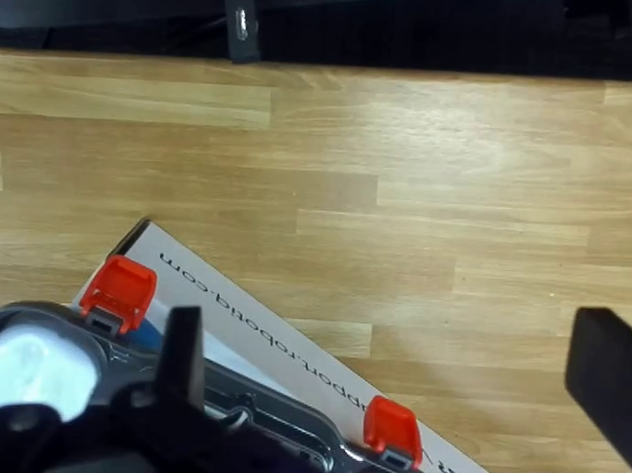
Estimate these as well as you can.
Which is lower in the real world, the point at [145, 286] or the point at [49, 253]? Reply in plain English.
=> The point at [49, 253] is lower.
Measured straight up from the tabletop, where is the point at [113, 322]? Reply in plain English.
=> Its height is 149mm.
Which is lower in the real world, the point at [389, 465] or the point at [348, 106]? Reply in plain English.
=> The point at [348, 106] is lower.
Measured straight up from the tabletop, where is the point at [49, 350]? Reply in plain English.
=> Its height is 149mm.
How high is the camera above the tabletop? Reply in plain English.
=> It's 461mm up.
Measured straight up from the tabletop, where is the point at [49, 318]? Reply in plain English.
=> It's 145mm up.
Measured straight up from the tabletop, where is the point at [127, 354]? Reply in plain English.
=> Its height is 150mm.
